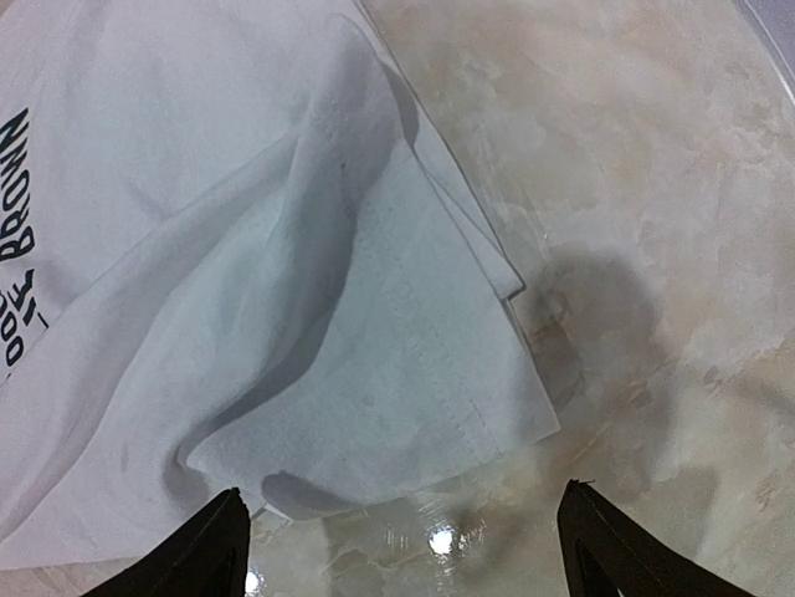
Up or down, going by the wrist camera, to point the end effector at the white cloth near (266,316)? Tell me briefly.
Direction: up.
Along the approach direction, how far is the white cloth near (266,316) past the fingertips? Answer in a sentence.
It's 4.6 centimeters.
Relative to where the hand is now, is the white cloth near (266,316) left or right? Tell me briefly.
Left!
